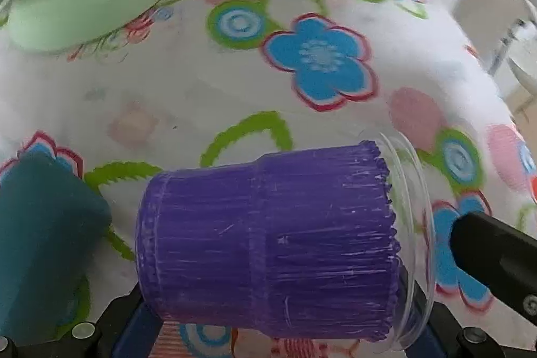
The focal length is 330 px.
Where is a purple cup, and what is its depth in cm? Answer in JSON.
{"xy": [267, 249], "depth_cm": 8.0}
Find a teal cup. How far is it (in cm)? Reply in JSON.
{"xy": [25, 249], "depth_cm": 11.1}
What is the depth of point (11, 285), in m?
0.104
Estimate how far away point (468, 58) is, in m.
0.260
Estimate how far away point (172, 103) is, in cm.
19.9
